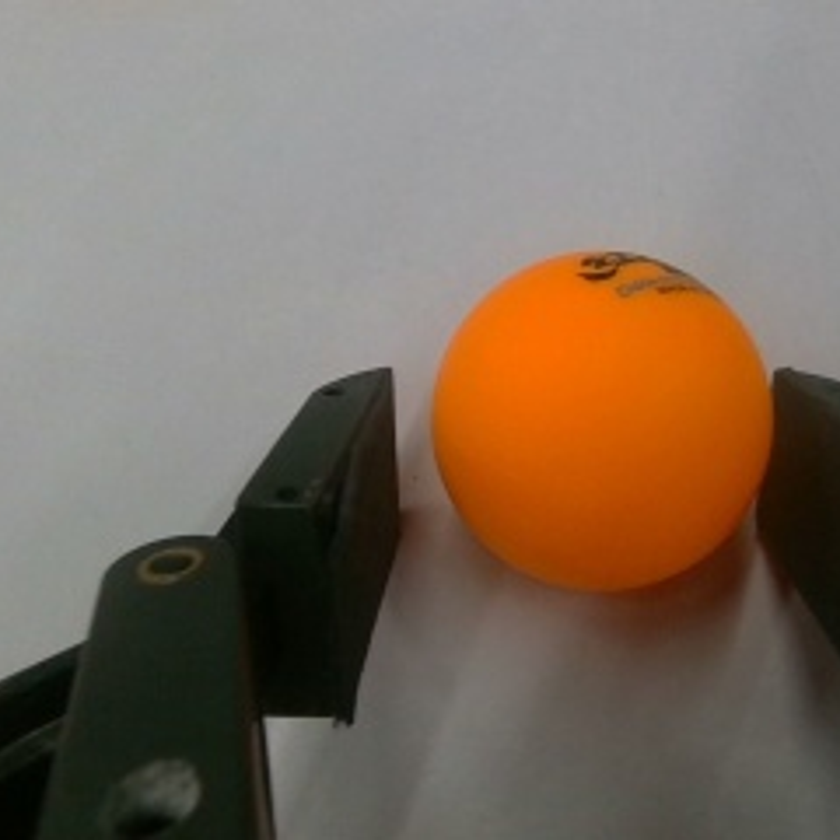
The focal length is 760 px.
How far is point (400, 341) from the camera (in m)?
0.121
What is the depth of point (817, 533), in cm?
8.1
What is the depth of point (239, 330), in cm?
12.3
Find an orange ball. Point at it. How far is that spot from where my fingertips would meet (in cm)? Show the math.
Where the fingertips would meet: at (571, 433), depth: about 11.2 cm
Orange ball: at (603, 397), depth: about 6.6 cm
Forward = object depth - fingertip depth = 6.6 - 11.2 = -4.6 cm
Right of the fingertips: about -0.1 cm
Down from the fingertips: about -0.4 cm
Distance = sqrt(forward^2 + right^2 + down^2) = sqrt((-4.6)^2 + (-0.1)^2 + (-0.4)^2) = 4.6 cm
